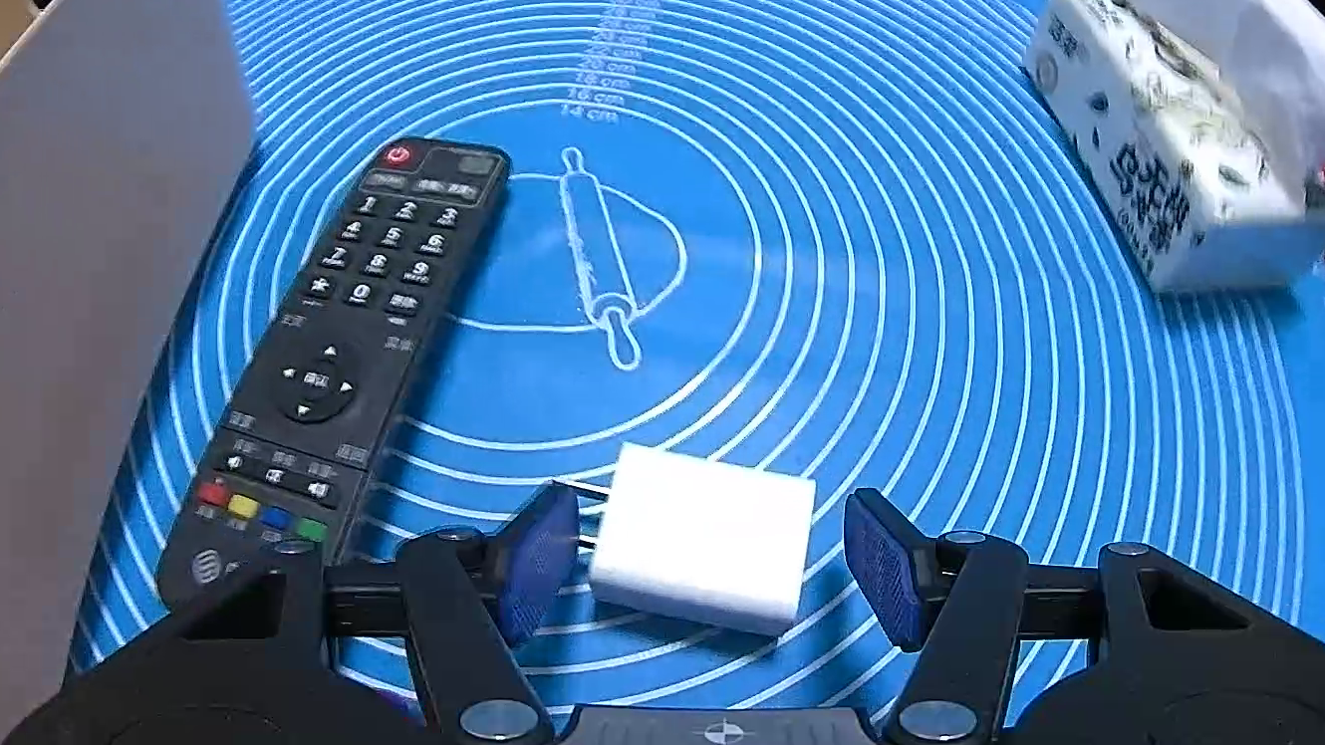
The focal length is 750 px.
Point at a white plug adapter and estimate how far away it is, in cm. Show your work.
Location: (703, 548)
Endpoints: (597, 520), (807, 562)
Apparent size = √((807 − 597)² + (562 − 520)²) = 214 px
Physical size ≈ 4.6 cm
Distance = focal length × physical size / apparent size = 750 × 4.6 / 214 = 16.1 cm
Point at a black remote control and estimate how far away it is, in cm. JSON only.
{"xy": [350, 362], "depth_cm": 17.7}
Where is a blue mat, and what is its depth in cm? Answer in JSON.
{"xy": [927, 252], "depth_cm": 24.2}
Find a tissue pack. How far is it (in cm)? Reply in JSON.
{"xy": [1196, 103], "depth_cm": 22.5}
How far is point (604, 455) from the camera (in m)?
0.192
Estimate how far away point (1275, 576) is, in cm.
18.5
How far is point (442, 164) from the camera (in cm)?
22.3
